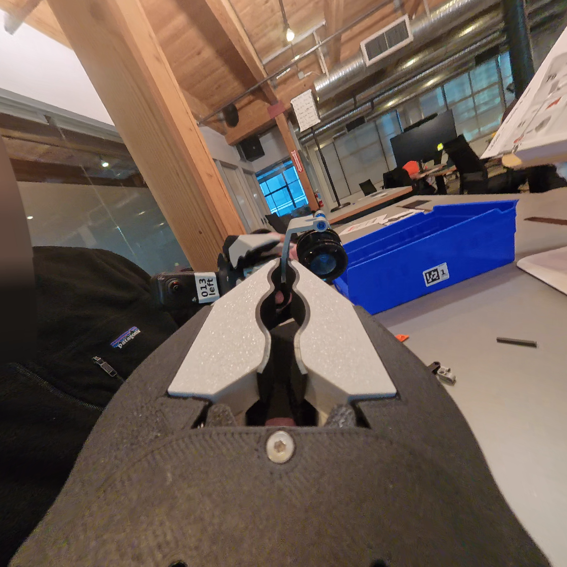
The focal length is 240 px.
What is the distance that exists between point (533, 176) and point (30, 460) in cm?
135.0

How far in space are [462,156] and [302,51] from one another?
3410mm

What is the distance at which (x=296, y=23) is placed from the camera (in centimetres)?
341.9

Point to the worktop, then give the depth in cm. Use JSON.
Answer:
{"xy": [460, 353], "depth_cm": 27.7}

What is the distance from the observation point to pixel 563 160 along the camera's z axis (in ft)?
0.930

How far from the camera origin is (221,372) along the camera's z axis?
6.9cm

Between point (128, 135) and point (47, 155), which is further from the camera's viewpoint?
point (47, 155)

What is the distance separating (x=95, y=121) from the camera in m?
2.199

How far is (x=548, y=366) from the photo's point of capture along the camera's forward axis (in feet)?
0.726

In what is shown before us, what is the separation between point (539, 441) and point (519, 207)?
69.5 centimetres

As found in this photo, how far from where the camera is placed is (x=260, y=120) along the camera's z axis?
4.756m

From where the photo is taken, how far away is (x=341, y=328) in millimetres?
84

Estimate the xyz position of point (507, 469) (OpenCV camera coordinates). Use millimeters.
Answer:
(159, 132, 169)

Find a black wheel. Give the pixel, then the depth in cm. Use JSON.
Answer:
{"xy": [322, 256], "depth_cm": 14.6}

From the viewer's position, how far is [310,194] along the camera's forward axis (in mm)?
4991

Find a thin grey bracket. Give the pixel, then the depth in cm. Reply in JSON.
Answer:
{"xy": [286, 245], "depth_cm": 13.9}

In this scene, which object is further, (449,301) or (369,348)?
(449,301)

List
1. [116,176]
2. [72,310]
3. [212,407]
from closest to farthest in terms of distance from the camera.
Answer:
[212,407]
[72,310]
[116,176]

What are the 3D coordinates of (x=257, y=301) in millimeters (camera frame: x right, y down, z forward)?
(-11, 7, 97)

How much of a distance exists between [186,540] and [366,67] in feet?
17.607
